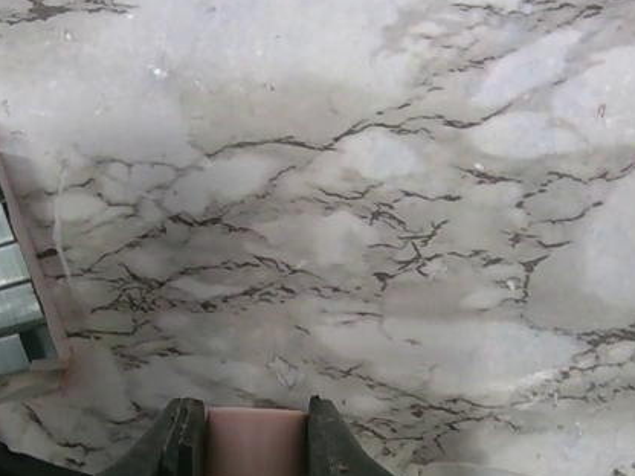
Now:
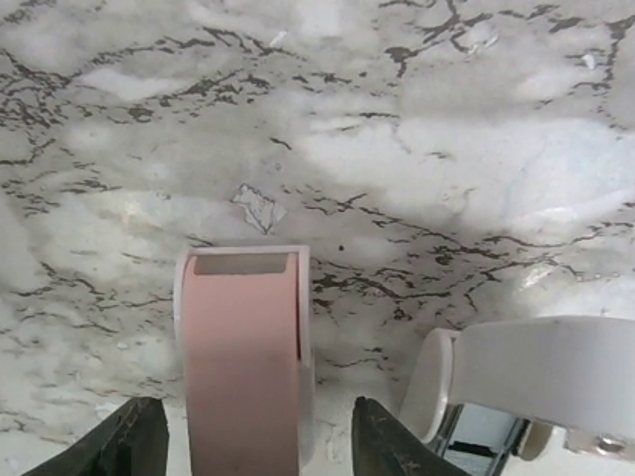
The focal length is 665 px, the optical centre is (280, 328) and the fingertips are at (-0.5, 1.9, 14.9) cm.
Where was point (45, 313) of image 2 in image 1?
[130, 437]
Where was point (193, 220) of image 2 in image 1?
[240, 378]
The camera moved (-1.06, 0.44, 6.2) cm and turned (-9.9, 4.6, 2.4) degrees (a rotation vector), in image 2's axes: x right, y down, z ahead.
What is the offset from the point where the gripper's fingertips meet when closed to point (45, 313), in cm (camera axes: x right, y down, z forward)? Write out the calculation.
Same point in image 1: (130, 437)
Lens distortion: small
Without the rotation = (130, 437) rotated by (9.9, -4.6, -2.4) degrees = (78, 330)
Parallax in x = 78 - 45 = 33 px
Pixels from centre = 78 - 280 = -202 px
Depth = (focal length · move right - pixels from centre · move ahead) / parallax = (665 · (-1.06) - (-202) · 6.2) / 33 = (-704.9 - (-1252.4)) / 33 = 547.5 / 33 = 16.6 cm
Right of the camera = (x - centre x) · depth / focal length = (45 - 280) · 16.6 / 665 = -5.9 cm
Down from the camera = (y - centre y) · depth / focal length = (313 - 328) · 16.6 / 665 = -0.4 cm
From the fingertips = (right, down, depth) - fingertips = (-5.9, -0.4, 16.6) - (-0.5, 1.9, 14.9) = (-5.4, -2.3, 1.7) cm
If I closed now, would that point be between the fingertips? no
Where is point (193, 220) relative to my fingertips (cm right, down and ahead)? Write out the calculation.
Same point in image 1: (240, 378)
Lens distortion: small
Without the rotation = (240, 378) rotated by (9.9, -4.6, -2.4) degrees = (186, 265)
Parallax in y = 265 - 220 = 45 px
Pixels from centre = 265 - 328 = -63 px
Depth = (focal length · move down - pixels from centre · move ahead) / parallax = (665 · 0.44 - (-63) · 6.2) / 45 = (292.6 - (-390.6)) / 45 = 683.2 / 45 = 15.2 cm
Right of the camera = (x - centre x) · depth / focal length = (193 - 280) · 15.2 / 665 = -2.0 cm
Down from the camera = (y - centre y) · depth / focal length = (220 - 328) · 15.2 / 665 = -2.5 cm
From the fingertips = (right, down, depth) - fingertips = (-2.0, -2.5, 15.2) - (-0.5, 1.9, 14.9) = (-1.5, -4.4, 0.3) cm
If I closed now, would that point be between the fingertips? no
